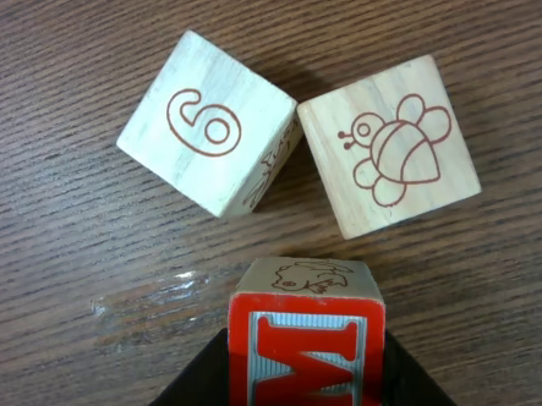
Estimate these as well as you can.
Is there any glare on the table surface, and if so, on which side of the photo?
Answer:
Yes, a small patch toward the left.
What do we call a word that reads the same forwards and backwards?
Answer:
A word that reads the same in both directions is called a palindrome.
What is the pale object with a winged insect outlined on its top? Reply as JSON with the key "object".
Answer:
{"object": "wooden toy block"}
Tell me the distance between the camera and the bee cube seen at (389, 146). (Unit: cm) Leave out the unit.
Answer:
8
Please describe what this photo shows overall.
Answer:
Three wooden toy blocks with printed markings are seen from above on a dark brown wood-grain surface. Two pale blocks sit near the top, and a third with a bold red face is at the bottom, with dark gripper parts beside it.
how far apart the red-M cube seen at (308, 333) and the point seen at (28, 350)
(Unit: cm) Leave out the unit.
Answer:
10
